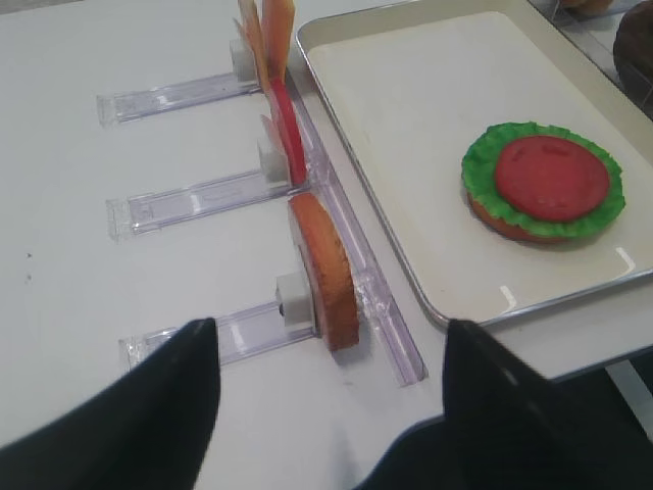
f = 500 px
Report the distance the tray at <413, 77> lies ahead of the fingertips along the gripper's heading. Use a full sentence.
The forward offset of the tray at <413, 77> from the gripper's fingertips along the gripper's axis is 16.1in.

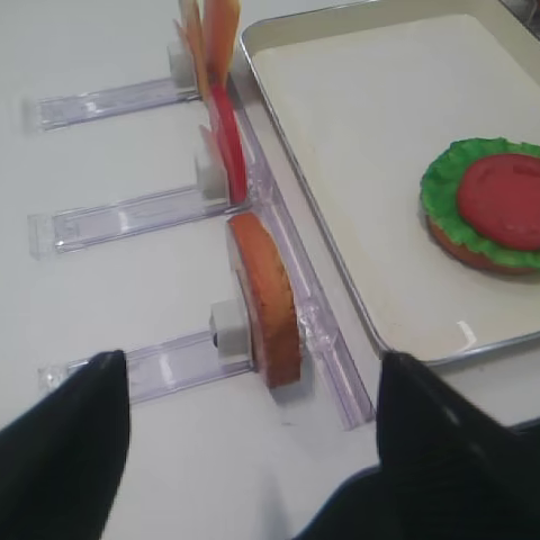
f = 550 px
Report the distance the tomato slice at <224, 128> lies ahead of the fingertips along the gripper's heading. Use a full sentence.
The forward offset of the tomato slice at <224, 128> from the gripper's fingertips along the gripper's axis is 10.1in.

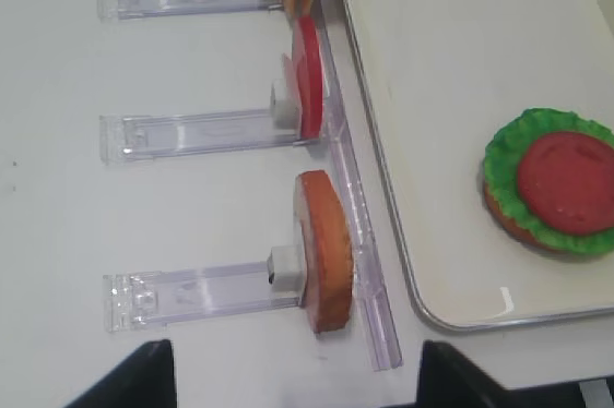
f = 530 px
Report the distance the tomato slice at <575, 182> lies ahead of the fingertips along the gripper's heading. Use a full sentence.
The forward offset of the tomato slice at <575, 182> from the gripper's fingertips along the gripper's axis is 10.2in.

